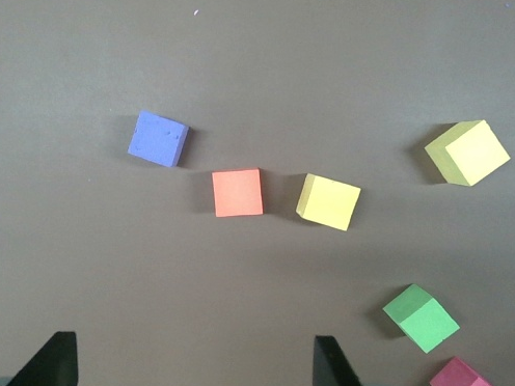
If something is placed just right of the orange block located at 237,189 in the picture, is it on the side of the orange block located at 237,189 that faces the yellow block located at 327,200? yes
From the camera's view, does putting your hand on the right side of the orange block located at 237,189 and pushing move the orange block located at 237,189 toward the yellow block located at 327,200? no
